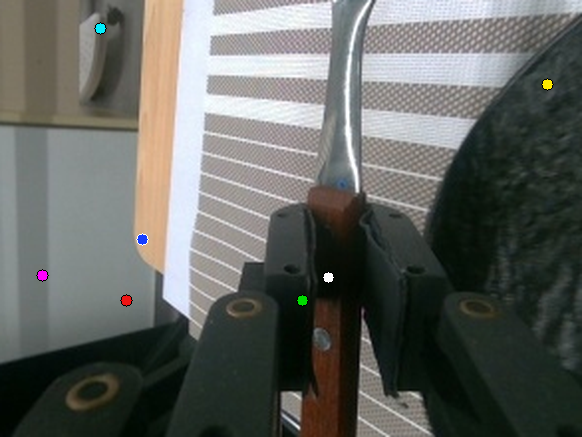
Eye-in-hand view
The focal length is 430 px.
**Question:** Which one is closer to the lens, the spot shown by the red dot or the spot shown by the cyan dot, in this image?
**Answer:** spot shown by the red dot

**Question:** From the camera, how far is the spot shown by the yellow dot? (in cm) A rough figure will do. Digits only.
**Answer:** 12

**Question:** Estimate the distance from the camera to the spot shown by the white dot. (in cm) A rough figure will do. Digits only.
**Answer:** 9

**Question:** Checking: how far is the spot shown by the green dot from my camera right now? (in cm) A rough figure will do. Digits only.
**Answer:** 8

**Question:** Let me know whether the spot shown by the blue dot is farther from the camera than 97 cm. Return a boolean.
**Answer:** False

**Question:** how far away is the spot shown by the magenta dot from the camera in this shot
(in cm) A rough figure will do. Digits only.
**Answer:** 118

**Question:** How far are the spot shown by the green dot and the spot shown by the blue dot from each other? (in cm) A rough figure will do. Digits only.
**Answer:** 34

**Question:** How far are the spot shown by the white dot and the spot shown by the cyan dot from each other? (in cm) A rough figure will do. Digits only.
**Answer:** 179

